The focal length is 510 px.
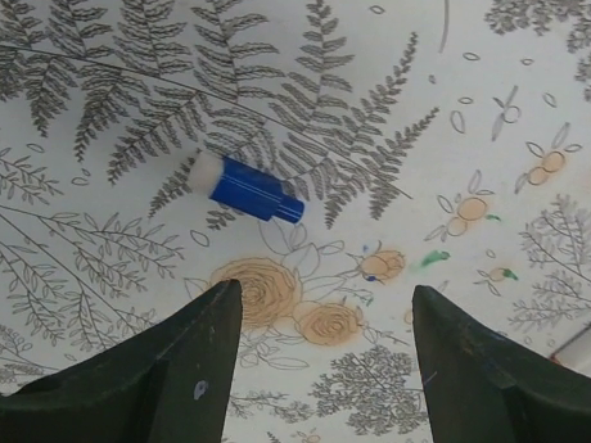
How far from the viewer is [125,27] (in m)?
0.15

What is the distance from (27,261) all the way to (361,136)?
0.13m

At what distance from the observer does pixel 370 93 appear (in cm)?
17.1

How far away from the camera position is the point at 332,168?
0.608ft

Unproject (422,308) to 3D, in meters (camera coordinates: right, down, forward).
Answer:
(0.034, 0.023, 0.131)

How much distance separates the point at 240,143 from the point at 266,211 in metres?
0.03

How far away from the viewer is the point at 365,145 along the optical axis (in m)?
0.18

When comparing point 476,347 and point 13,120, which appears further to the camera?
point 13,120

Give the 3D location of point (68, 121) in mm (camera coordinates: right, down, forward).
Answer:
(-72, -32, 165)

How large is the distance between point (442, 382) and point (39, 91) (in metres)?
0.14

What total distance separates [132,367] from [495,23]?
15.0 centimetres

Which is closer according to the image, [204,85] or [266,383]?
[204,85]

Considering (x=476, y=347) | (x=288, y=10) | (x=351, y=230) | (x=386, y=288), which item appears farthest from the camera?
(x=386, y=288)

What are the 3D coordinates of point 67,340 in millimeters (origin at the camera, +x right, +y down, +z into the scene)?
(-96, 50, 217)

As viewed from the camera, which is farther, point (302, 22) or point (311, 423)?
point (311, 423)

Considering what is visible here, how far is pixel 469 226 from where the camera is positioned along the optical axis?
0.684 ft

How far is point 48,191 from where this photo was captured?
0.583ft

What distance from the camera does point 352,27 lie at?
0.16m

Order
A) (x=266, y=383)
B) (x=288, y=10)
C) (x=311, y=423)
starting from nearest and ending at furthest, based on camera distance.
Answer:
(x=288, y=10)
(x=266, y=383)
(x=311, y=423)

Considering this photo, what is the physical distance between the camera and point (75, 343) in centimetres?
21.8

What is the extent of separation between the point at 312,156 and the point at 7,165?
10.1 cm

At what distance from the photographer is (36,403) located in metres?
0.06

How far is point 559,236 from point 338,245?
4.01 inches
